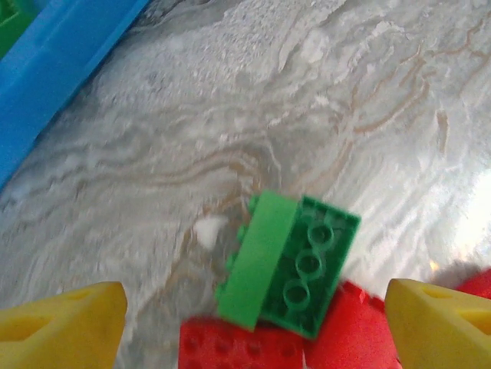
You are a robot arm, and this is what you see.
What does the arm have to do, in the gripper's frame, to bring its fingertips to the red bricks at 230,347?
left 1.1 centimetres, down 6.7 centimetres, forward 3.2 centimetres

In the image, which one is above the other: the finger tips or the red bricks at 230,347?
the finger tips

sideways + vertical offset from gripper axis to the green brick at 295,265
right 2.2 centimetres, down 3.1 centimetres

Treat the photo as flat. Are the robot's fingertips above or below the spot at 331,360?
above

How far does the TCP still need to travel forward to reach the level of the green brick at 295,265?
approximately 5.1 centimetres

